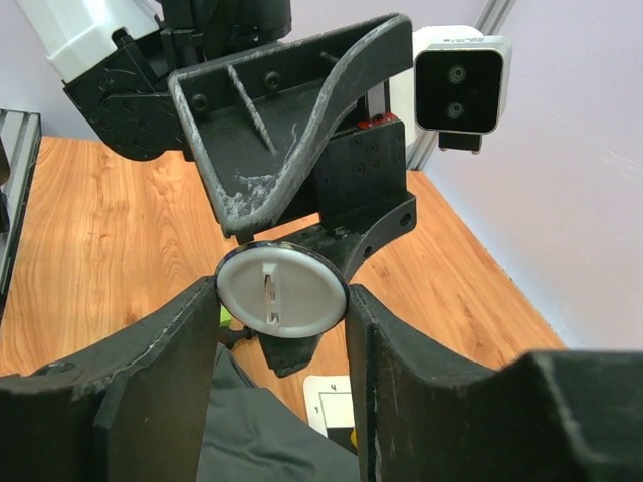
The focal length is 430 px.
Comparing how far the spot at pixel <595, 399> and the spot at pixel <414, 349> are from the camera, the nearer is the spot at pixel <595, 399>.
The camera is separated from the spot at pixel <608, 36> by 0.614 m.
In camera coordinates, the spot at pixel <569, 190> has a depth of 0.661 m.
